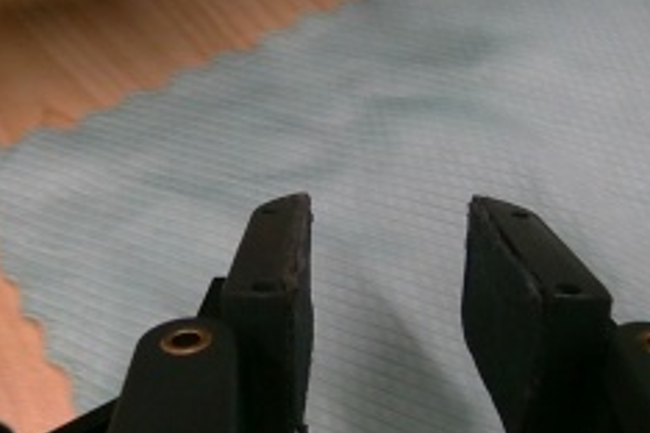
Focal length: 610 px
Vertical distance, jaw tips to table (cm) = 2.2
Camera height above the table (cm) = 12.1
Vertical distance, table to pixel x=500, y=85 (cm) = 0.0
